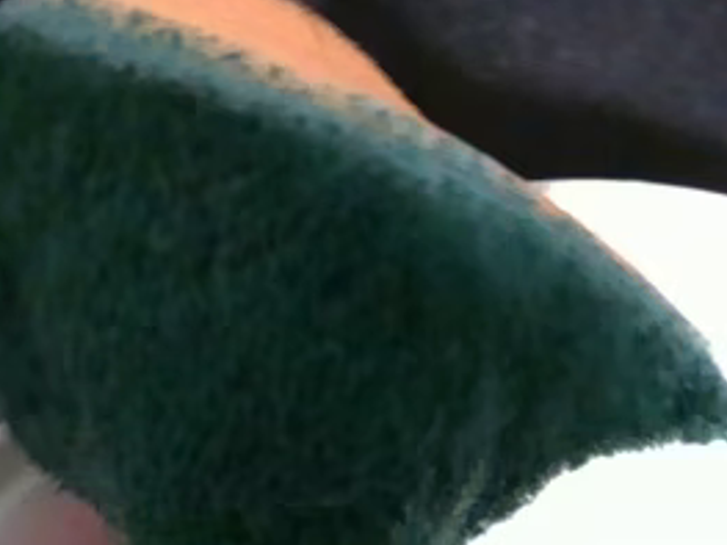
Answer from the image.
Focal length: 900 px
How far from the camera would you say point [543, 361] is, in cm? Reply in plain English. The camera sees point [543, 361] at a depth of 7.1 cm.
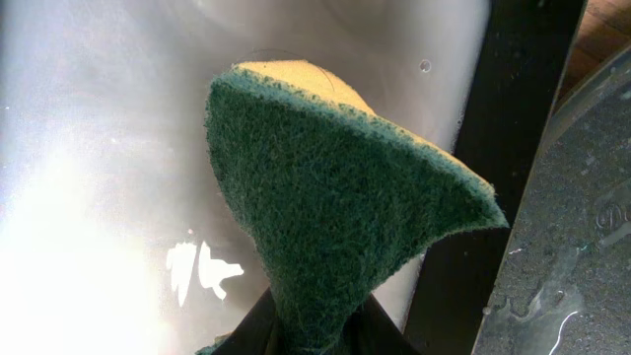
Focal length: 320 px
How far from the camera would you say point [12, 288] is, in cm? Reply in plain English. The camera sees point [12, 288] at a depth of 12.2 cm.
